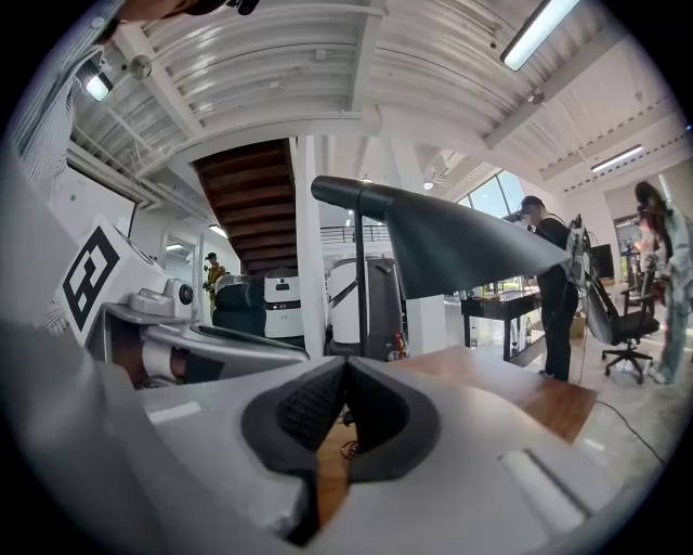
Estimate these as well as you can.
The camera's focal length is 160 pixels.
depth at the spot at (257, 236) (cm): 242
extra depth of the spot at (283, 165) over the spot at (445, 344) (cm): 67
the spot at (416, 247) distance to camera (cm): 14
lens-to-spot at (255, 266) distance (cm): 278
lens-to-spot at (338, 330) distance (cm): 159
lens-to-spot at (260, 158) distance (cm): 156
